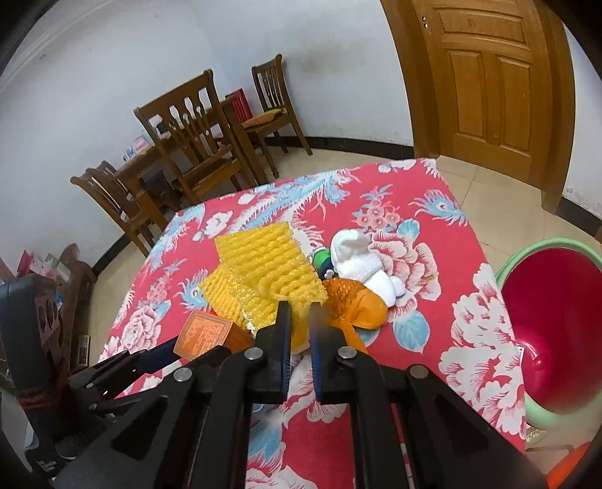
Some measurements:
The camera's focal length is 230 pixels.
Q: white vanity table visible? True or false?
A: false
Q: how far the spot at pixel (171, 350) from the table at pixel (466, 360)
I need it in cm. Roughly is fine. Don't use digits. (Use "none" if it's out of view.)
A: twenty-five centimetres
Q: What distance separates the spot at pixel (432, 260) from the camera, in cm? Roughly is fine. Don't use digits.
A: twenty-one centimetres
